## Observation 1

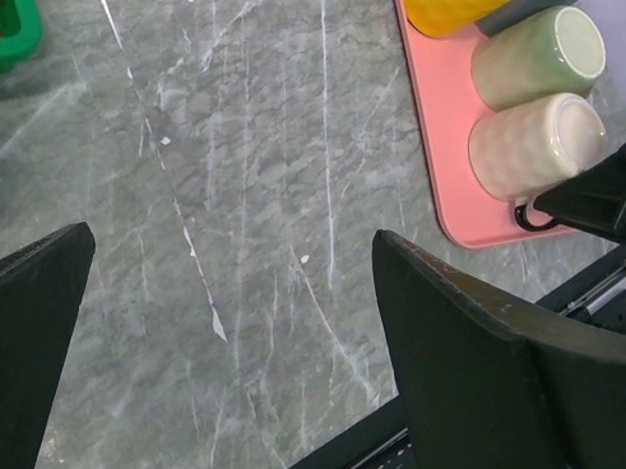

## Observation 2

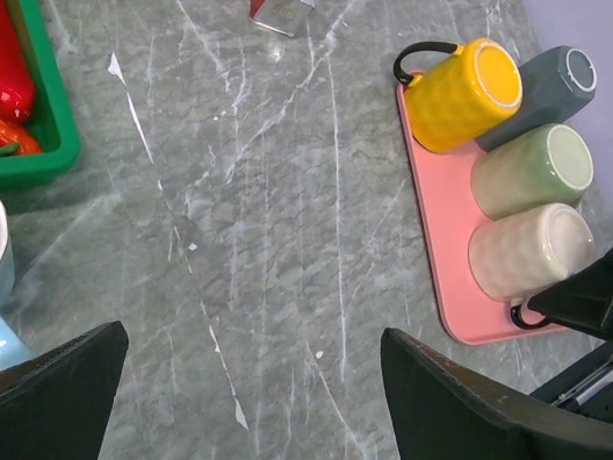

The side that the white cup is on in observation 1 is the right.
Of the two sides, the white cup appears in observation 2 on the right.
